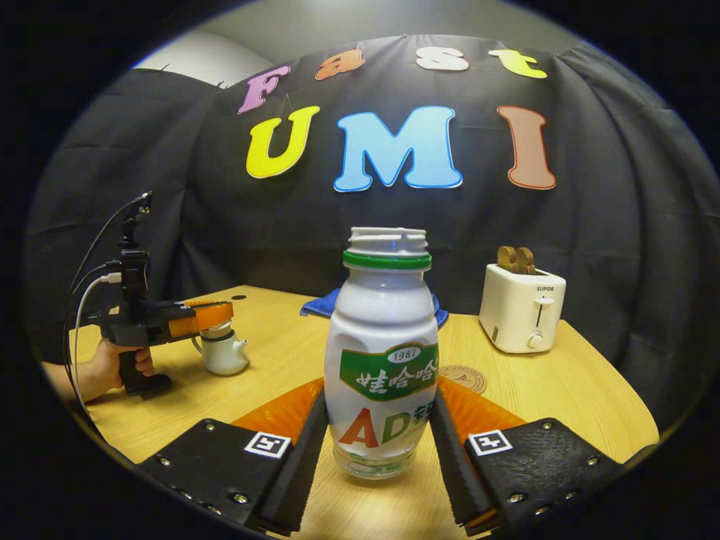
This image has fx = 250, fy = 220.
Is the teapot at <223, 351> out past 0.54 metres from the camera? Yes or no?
No.
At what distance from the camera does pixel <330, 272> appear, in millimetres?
692
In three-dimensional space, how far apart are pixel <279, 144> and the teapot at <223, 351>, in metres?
0.721
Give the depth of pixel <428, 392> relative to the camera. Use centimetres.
10.0
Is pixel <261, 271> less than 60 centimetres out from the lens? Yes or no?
No.
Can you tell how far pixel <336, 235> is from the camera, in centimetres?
65.7
